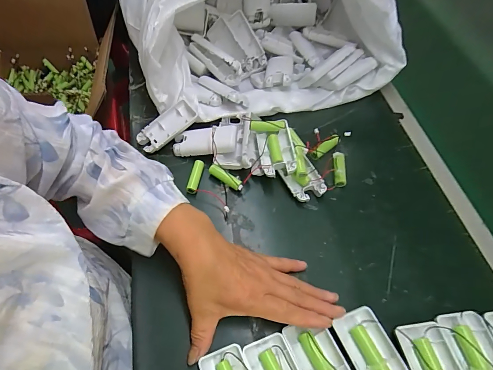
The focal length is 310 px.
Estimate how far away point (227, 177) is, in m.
0.42
